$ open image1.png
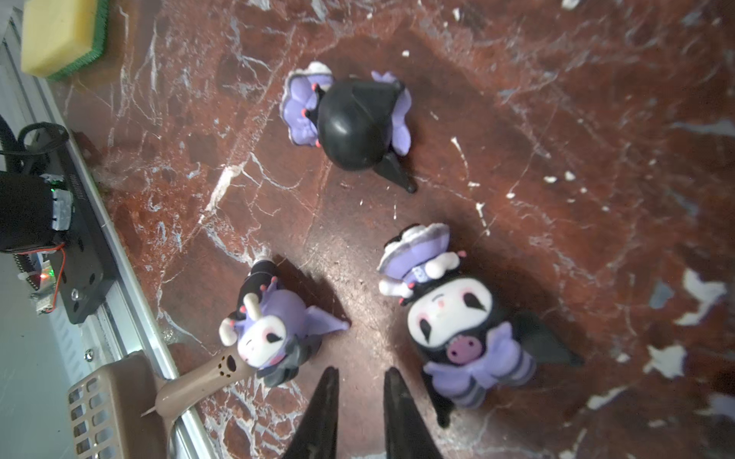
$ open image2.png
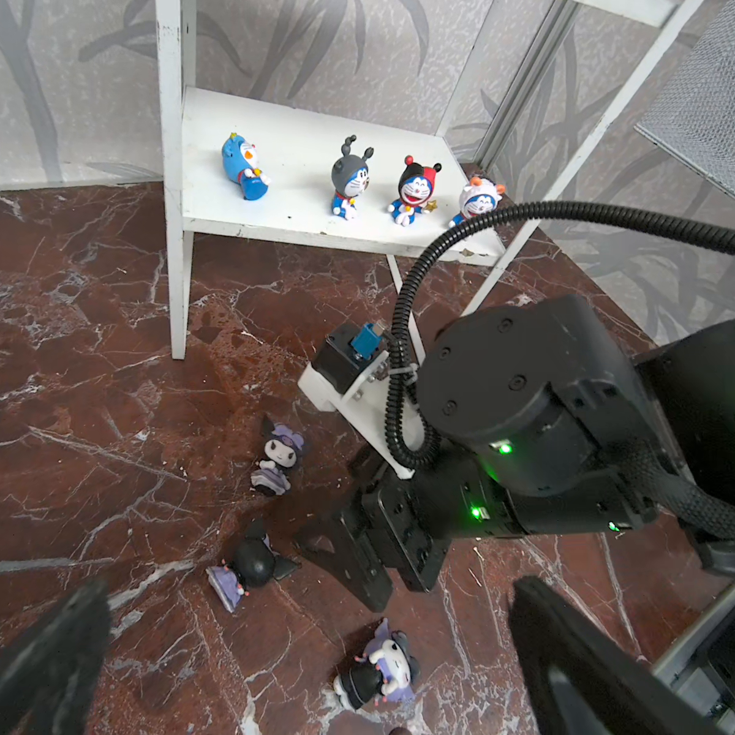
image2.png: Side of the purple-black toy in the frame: left.
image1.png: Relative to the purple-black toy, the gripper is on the left.
